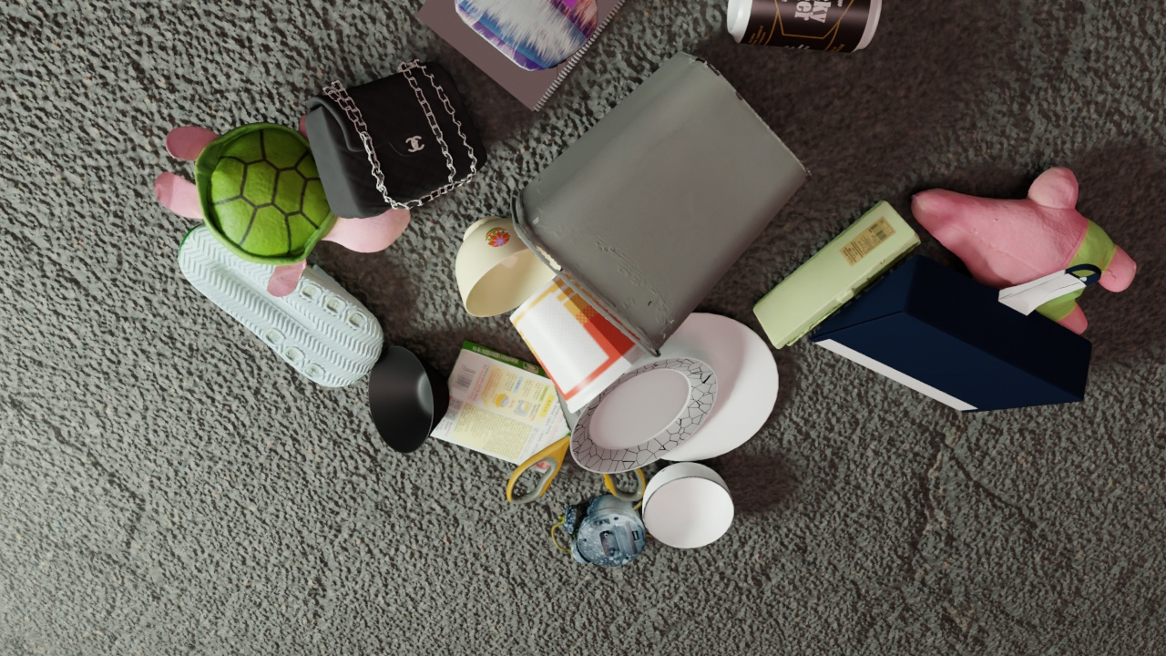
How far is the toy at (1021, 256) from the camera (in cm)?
89.3
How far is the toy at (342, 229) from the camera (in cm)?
83.0
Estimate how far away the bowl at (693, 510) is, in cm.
105.4
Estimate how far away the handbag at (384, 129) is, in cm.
78.9
